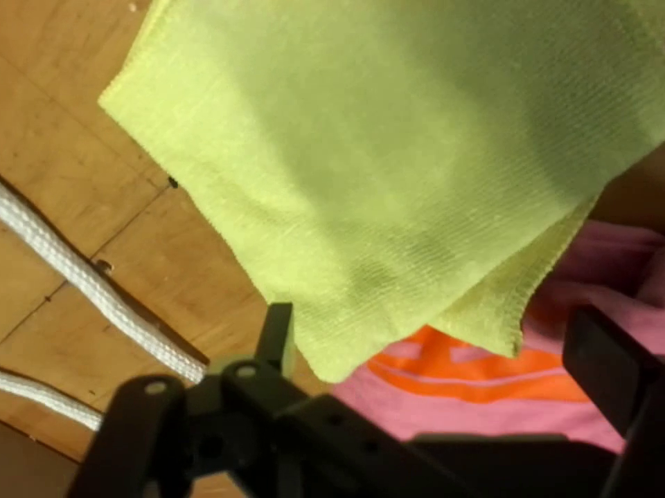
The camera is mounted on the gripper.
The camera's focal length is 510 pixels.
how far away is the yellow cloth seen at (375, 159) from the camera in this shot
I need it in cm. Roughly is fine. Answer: 18
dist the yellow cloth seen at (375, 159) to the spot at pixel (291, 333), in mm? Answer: 69
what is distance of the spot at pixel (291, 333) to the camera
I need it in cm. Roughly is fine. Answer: 15
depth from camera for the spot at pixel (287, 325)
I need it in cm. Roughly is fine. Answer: 14
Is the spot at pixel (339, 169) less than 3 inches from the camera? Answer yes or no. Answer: No
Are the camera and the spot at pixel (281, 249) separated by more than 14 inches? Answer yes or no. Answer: No
